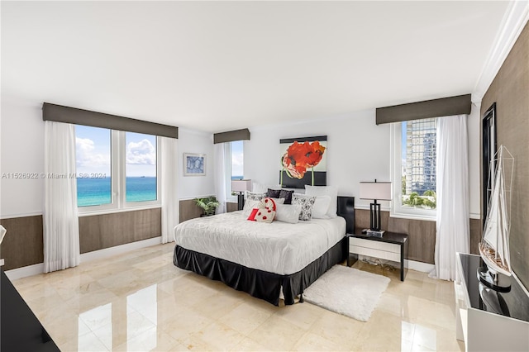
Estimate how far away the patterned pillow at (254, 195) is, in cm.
458.4
